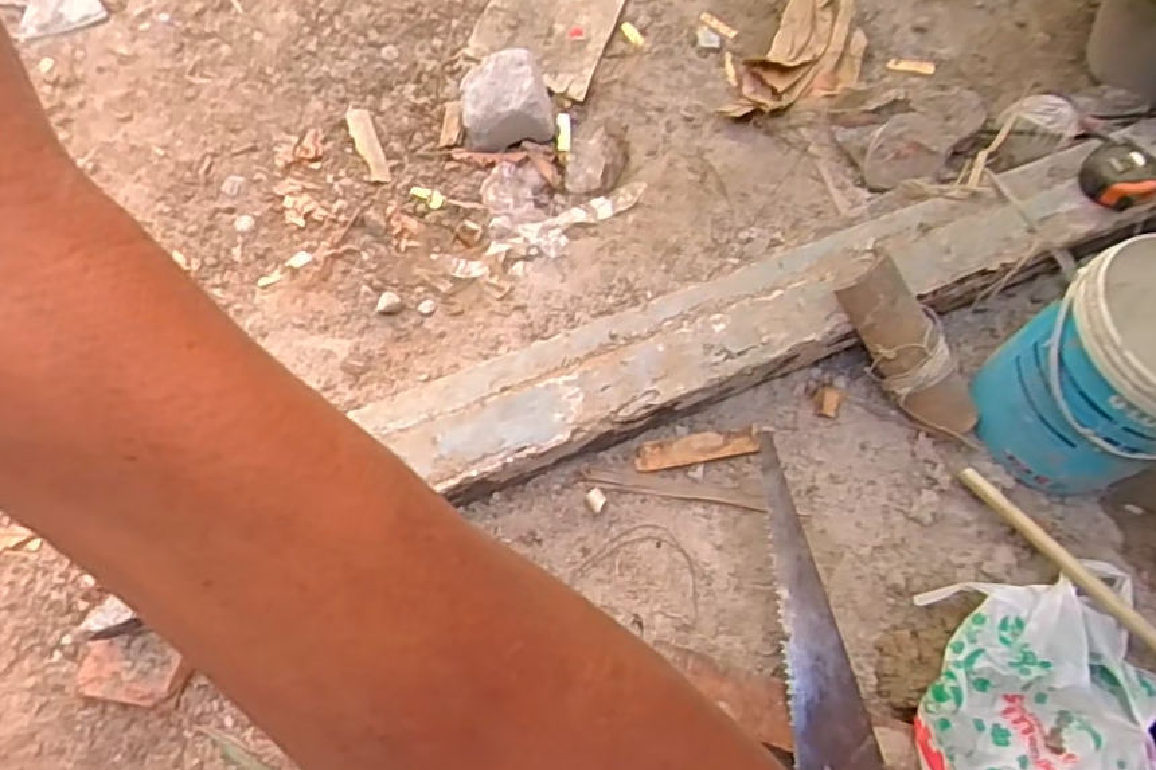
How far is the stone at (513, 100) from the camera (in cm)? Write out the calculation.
Opposite edges: (505, 49), (505, 150)
Real size ≈ 12.0 cm
Size in the image = 150 − 49 = 101 px
Focal length ≈ 790 px
Distance = focal length × real size / size in the image = 790 × 12.0 / 101 = 93.9 cm
